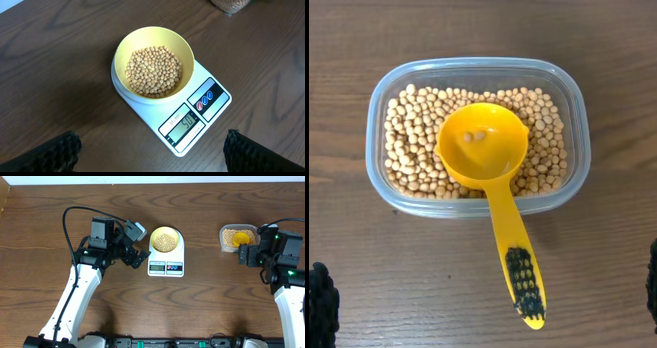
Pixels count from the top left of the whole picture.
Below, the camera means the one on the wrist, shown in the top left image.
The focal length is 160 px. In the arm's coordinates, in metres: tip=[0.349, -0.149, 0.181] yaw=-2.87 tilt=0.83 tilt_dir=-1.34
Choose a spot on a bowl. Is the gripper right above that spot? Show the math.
Bowl: pixel (142, 38)
Where the gripper would land: (148, 145)
Gap right in the picture ≈ -0.014 m
Gap up in the picture ≈ 0.170 m
Picture right, in the arm's axes = (cos(yaw), sin(yaw)) = (cos(-2.87), sin(-2.87)) = (-0.963, -0.268)
Picture up, in the arm's axes = (-sin(yaw), cos(yaw)) = (0.268, -0.963)
Move = gap right × picture right + gap up × picture up = -0.014 × (-0.963, -0.268) + 0.170 × (0.268, -0.963) = (0.059, -0.160) m
New position = tip + move = (0.349, -0.149) + (0.059, -0.160) = (0.408, -0.309) m
Distance to move = √(0.059² + (-0.160)²) = 0.171 m
Lined up (within 0.02 m)? 0.171 ≥ 0.02, so no
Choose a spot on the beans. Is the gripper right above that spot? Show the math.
Beans: pixel (155, 70)
Where the gripper would land: (148, 145)
Gap right in the picture ≈ 0.009 m
Gap up in the picture ≈ 0.122 m
Picture right, in the arm's axes = (cos(yaw), sin(yaw)) = (cos(-2.87), sin(-2.87)) = (-0.963, -0.268)
Picture up, in the arm's axes = (-sin(yaw), cos(yaw)) = (0.268, -0.963)
Move = gap right × picture right + gap up × picture up = 0.009 × (-0.963, -0.268) + 0.122 × (0.268, -0.963) = (0.024, -0.120) m
New position = tip + move = (0.349, -0.149) + (0.024, -0.120) = (0.373, -0.269) m
Distance to move = √(0.024² + (-0.120)²) = 0.122 m
Lined up (within 0.02 m)? 0.122 ≥ 0.02, so no
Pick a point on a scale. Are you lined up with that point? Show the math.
Scale: pixel (152, 113)
Where the gripper would land: (148, 145)
Gap right in the picture ≈ 0.007 m
Gap up in the picture ≈ 0.051 m
Picture right, in the arm's axes = (cos(yaw), sin(yaw)) = (cos(-2.87), sin(-2.87)) = (-0.963, -0.268)
Picture up, in the arm's axes = (-sin(yaw), cos(yaw)) = (0.268, -0.963)
Move = gap right × picture right + gap up × picture up = 0.007 × (-0.963, -0.268) + 0.051 × (0.268, -0.963) = (0.007, -0.051) m
New position = tip + move = (0.349, -0.149) + (0.007, -0.051) = (0.356, -0.200) m
Distance to move = √(0.007² + (-0.051)²) = 0.051 m
Lined up (within 0.02 m)? 0.051 ≥ 0.02, so no
